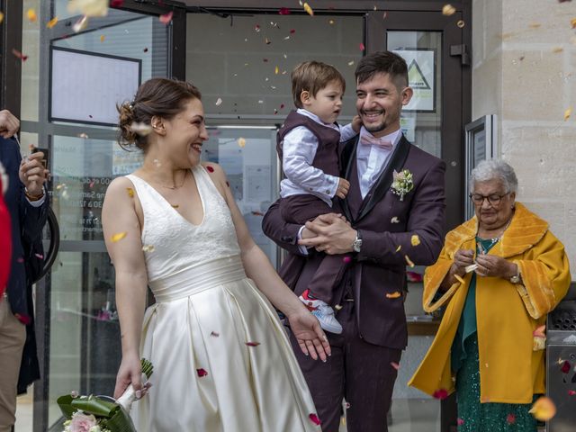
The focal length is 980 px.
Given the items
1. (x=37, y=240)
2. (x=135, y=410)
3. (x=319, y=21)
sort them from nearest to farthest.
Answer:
(x=135, y=410) < (x=37, y=240) < (x=319, y=21)

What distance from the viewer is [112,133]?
17.1ft

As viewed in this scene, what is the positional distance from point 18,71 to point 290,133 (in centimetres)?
157

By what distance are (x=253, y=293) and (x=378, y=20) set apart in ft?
8.72

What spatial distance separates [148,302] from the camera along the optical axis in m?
5.17

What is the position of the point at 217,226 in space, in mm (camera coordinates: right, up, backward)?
(-224, -33, -3113)

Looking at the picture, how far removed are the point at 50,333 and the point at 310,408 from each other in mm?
2360

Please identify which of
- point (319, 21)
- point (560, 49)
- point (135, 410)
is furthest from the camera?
point (319, 21)

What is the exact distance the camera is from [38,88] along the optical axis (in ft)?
16.3

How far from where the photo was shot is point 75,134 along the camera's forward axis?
5102 millimetres

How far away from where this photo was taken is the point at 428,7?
5.44m

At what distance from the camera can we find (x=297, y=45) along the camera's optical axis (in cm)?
785

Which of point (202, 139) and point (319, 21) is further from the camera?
point (319, 21)

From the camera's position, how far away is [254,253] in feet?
10.9

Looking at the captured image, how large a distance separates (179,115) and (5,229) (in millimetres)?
1816

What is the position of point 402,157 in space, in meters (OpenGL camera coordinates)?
(0.44, 0.22, -3.79)

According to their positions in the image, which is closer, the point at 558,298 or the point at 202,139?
the point at 202,139

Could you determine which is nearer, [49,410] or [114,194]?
[114,194]

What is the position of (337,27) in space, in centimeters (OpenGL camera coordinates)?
(39, 150, -782)

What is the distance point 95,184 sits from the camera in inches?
204

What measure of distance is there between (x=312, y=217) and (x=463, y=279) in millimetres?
1046

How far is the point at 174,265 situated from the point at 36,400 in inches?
94.4

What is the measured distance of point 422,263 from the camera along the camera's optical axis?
3.71 metres
